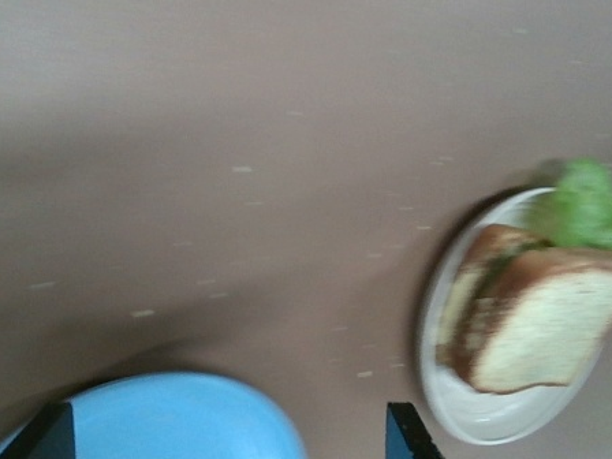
[INFO] pixel <414, 34> range from camera: 0.334 m
[INFO] pixel <566, 353> camera range: 0.377 m
[INFO] camera range gap pixel <358, 41> over pixel <32, 215>: 0.072 m
[INFO] pixel <540, 153> depth: 0.419 m
[INFO] pixel <168, 66> camera distance: 0.259 m
[INFO] pixel <462, 362> observed depth: 0.364 m
[INFO] Distance (pixel <358, 41>, pixel <540, 153>): 0.190 m
